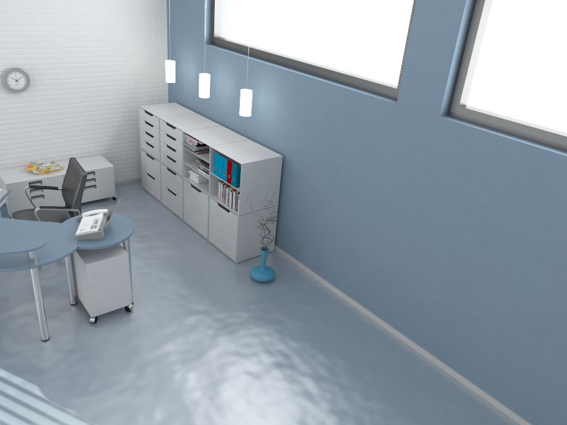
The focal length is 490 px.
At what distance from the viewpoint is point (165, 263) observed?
5.16 m

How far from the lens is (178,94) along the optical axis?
21.6ft

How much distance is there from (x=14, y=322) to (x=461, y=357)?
3.72m

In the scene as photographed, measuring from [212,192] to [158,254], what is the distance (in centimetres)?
89

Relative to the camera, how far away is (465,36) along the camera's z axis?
3428 mm

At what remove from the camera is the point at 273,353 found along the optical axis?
4100mm

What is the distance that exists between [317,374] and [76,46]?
4.64 m

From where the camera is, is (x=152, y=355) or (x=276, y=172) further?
(x=276, y=172)

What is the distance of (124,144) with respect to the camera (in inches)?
263

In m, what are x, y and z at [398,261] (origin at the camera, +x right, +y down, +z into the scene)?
(0.99, 0.42, 4.24)

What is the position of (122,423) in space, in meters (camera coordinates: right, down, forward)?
(-1.10, 1.44, 3.35)

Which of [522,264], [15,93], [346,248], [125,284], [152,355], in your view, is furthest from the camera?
[15,93]

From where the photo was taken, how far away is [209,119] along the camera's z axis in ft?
20.0

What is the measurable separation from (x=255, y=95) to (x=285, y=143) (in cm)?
66

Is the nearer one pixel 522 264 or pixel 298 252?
pixel 522 264

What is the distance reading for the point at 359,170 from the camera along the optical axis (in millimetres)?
4355

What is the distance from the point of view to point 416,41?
11.9 feet

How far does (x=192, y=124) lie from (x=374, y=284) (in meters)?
2.86

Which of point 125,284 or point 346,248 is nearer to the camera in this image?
point 125,284

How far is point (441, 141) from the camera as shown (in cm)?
365

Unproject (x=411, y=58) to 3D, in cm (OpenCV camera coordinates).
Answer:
(96, -116, 369)

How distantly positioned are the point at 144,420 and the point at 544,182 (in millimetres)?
3104

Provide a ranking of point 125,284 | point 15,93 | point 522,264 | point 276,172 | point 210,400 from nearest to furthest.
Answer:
point 522,264 → point 210,400 → point 125,284 → point 276,172 → point 15,93
